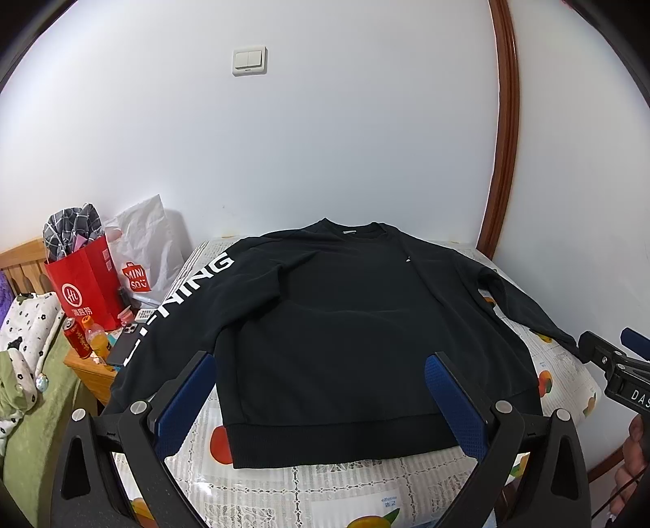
depth order the spot at pixel x=252, y=202 vs the spot at pixel x=260, y=488 - farther ... The spot at pixel x=252, y=202.
depth order the spot at pixel x=457, y=193 vs the spot at pixel x=184, y=290 - farther ... The spot at pixel x=457, y=193.
the spot at pixel x=144, y=254 z-depth ... 0.55 m.
depth of the spot at pixel x=126, y=296 ... 0.59 m.
d(the spot at pixel x=126, y=296, the spot at pixel x=419, y=141) ... 1.00 m.
line length the spot at pixel x=260, y=488 to the spot at pixel x=252, y=202 ... 0.66 m.
